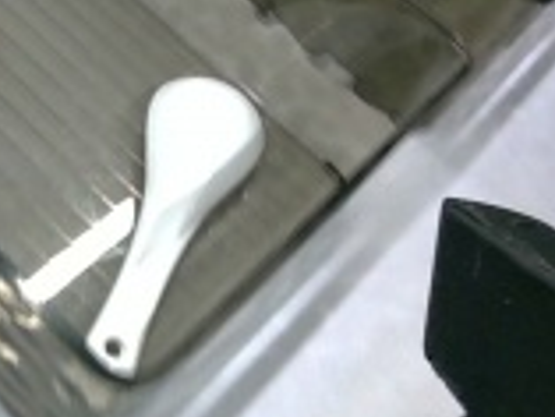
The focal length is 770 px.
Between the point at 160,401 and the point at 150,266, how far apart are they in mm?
40

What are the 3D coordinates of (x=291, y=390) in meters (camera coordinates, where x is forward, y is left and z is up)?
(0.247, -0.003, -0.057)

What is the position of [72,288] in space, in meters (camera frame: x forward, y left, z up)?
(0.232, 0.064, -0.025)

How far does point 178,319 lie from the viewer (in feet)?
0.791

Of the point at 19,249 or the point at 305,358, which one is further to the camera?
the point at 305,358

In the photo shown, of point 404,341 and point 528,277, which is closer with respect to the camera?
point 528,277

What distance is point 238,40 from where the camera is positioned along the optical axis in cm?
28.9

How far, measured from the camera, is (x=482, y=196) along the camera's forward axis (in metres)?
0.322

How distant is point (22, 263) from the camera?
230mm

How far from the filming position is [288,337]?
0.840 ft

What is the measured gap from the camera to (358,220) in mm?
292

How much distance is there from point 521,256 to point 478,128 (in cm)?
26.1

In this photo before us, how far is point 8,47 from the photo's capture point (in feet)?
0.883

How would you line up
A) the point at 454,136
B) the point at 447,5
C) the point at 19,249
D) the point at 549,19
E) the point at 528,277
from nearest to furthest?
the point at 528,277 < the point at 19,249 < the point at 447,5 < the point at 454,136 < the point at 549,19

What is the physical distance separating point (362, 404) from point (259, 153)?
9.5 centimetres

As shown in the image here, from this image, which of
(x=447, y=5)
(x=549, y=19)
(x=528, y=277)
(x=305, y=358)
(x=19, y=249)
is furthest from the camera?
(x=549, y=19)

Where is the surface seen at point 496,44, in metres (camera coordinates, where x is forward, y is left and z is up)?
(0.287, -0.075, 0.058)

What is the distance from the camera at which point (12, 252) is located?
0.230 meters

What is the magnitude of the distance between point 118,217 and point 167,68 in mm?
71

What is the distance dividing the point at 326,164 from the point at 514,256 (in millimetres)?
208

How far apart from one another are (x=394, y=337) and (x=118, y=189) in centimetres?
10.6

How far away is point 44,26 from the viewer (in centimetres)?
28.0
